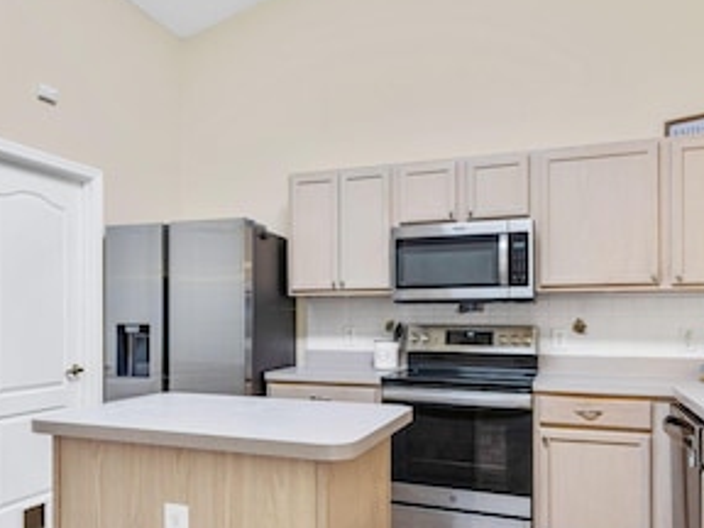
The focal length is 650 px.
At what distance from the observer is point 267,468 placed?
64.5 inches

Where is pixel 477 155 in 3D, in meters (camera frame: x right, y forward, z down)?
(0.71, 3.96, -0.61)

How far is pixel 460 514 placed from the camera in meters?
3.22

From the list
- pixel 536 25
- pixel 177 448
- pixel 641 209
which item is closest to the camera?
pixel 177 448

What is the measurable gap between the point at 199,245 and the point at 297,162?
1050 millimetres

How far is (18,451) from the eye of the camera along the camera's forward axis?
3160mm

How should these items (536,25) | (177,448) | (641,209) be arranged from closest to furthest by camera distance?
(177,448) → (641,209) → (536,25)

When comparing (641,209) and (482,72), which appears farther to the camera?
(482,72)

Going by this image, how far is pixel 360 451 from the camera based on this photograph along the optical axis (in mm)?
1603

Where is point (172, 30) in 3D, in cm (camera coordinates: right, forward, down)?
(-131, 473, -164)

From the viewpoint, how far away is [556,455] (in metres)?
3.14

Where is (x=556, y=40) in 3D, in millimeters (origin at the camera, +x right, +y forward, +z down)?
(1131, 3958, -1243)

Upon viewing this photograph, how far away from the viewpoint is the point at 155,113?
448cm

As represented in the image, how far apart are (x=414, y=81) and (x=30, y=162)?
2.33 metres

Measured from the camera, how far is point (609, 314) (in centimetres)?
369

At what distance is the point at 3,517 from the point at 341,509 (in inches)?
91.0

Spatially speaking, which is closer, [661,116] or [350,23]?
[661,116]

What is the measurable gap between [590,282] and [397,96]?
170 centimetres

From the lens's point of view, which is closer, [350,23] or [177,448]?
[177,448]

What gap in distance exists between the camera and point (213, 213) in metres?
4.64

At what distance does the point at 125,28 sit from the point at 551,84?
8.68ft

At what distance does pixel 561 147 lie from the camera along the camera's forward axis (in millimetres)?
3698

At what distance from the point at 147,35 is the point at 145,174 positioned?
958 millimetres
